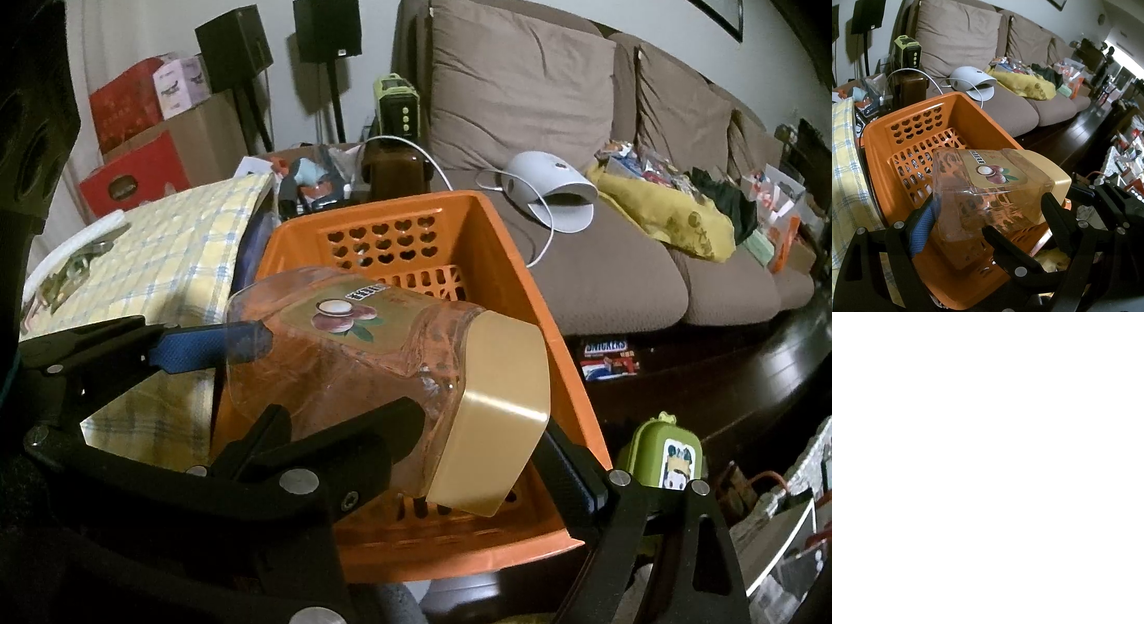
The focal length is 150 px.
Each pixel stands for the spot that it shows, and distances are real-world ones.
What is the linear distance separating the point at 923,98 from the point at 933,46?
0.421 meters

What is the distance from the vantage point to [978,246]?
0.221 metres

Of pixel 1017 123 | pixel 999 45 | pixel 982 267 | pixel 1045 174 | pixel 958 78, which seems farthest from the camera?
pixel 999 45

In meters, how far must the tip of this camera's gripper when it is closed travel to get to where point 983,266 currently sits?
0.153

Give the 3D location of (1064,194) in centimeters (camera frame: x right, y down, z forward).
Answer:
(7.5, 3.8, 12.9)

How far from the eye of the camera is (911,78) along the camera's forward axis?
0.296m

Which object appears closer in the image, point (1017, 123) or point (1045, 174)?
point (1045, 174)

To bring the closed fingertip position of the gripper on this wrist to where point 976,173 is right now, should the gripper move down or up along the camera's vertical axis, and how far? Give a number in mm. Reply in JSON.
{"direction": "up", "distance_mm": 19}

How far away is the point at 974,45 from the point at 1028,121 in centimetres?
53.4

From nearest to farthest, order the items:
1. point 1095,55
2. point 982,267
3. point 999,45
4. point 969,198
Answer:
point 969,198 < point 982,267 < point 999,45 < point 1095,55

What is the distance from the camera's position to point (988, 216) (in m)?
0.106

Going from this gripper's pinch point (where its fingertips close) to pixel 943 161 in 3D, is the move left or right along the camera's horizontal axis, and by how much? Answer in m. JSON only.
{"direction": "left", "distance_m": 0.041}

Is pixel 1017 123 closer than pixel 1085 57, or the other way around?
pixel 1017 123

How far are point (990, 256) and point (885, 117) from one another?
12.64 inches

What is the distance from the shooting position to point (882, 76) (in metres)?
0.482

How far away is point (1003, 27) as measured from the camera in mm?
756

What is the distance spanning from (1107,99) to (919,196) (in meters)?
5.253

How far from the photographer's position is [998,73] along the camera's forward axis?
745 mm

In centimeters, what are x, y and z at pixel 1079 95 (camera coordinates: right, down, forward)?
(92.2, -60.6, 119.7)

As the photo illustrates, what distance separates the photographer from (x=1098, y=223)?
1.115ft

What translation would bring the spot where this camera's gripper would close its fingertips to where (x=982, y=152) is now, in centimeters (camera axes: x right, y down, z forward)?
(-0.8, -3.7, 1.8)

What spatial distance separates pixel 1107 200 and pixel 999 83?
2.640ft

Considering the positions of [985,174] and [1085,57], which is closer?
[985,174]

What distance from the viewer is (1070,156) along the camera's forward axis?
125.8cm

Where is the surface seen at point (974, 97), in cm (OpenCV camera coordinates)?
(-5.7, -24.6, 58.4)

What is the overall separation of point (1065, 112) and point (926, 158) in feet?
3.297

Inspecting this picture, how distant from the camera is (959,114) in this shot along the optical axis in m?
0.341
